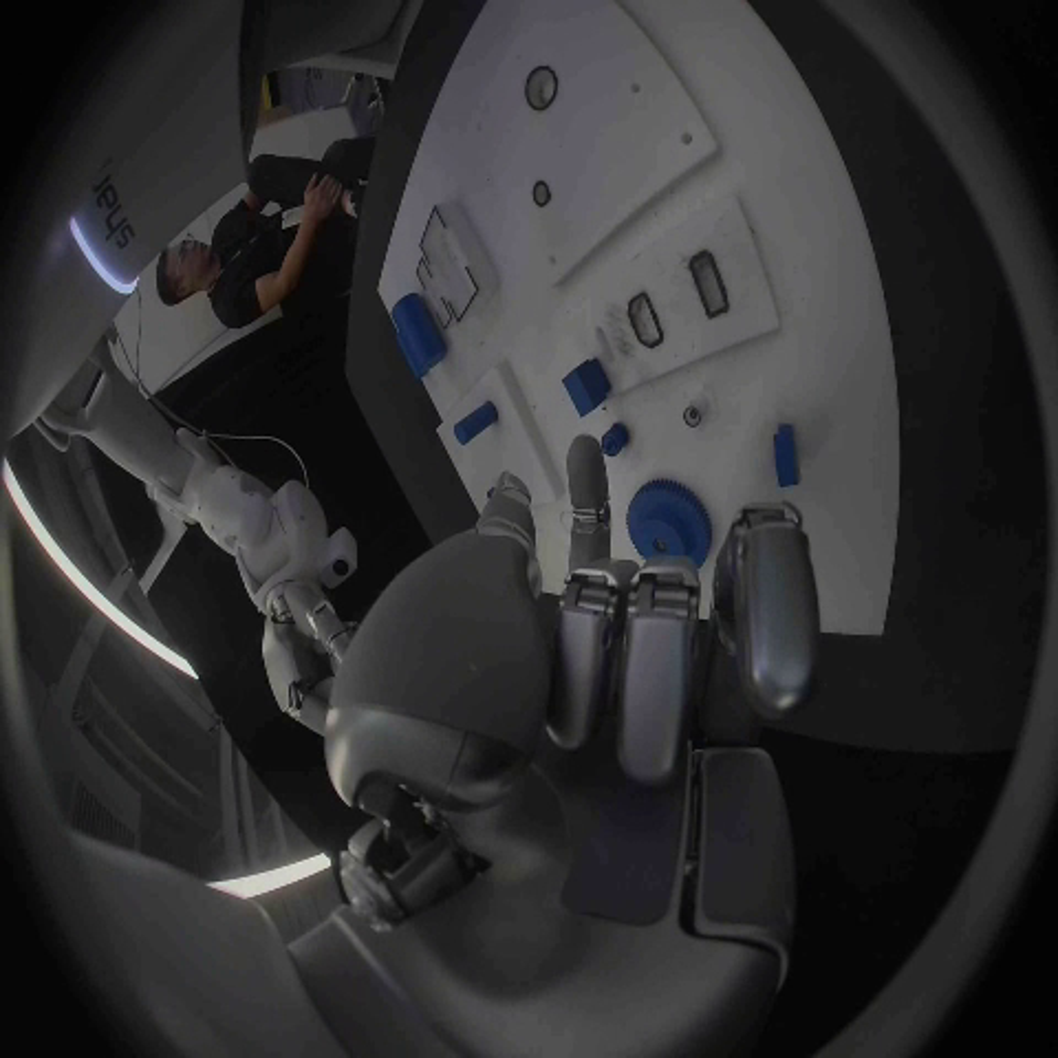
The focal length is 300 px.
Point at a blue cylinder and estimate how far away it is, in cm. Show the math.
Pixel: (419, 340)
Edges: (401, 300), (433, 365)
Size in the image = √((433 − 401)² + (365 − 300)²) = 72 px
Real size ≈ 6.2 cm
Distance from the camera = focal length × real size / size in the image = 300 × 6.2 / 72 = 25.8 cm
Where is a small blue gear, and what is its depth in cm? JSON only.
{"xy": [671, 519], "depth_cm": 18.4}
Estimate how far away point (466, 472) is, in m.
0.34
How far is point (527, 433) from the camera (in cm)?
24.4
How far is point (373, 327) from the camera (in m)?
0.36
